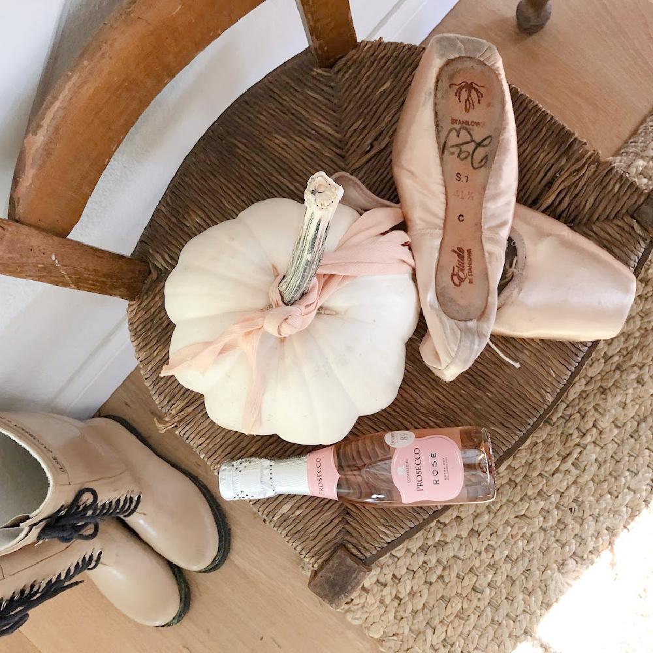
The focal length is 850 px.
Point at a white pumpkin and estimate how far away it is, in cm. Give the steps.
Location: (304, 357)
Endpoints: (181, 253), (390, 402)
Size in pixels = √((390 − 181)² + (402 − 253)²) = 257 px
Actual size ≈ 17.7 cm
Distance from the camera = focal length × actual size ÷ size in pixels = 850 × 17.7 ÷ 257 = 58.5 cm
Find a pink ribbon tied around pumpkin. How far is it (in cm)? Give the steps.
Location: (296, 317)
Endpoints: (160, 374), (401, 219)
Size in pixels = √((401 − 160)² + (374 − 219)²) = 287 px
Actual size ≈ 19.1 cm
Distance from the camera = focal length × actual size ÷ size in pixels = 850 × 19.1 ÷ 287 = 56.6 cm
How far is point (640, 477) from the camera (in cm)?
83.1
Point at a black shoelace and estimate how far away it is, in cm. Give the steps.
Location: (85, 516)
Endpoints: (38, 536), (140, 497)
Size in pixels = √((140 − 38)² + (536 − 497)²) = 109 px
Actual size ≈ 9.1 cm
Distance from the camera = focal length × actual size ÷ size in pixels = 850 × 9.1 ÷ 109 = 71.0 cm
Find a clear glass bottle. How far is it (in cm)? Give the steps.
Location: (378, 469)
Endpoints: (219, 479), (493, 463)
Size in pixels = √((493 − 219)² + (479 − 463)²) = 274 px
Actual size ≈ 20.0 cm
Distance from the camera = focal length × actual size ÷ size in pixels = 850 × 20.0 ÷ 274 = 62.0 cm
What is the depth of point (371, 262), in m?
0.572
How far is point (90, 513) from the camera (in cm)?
71.4
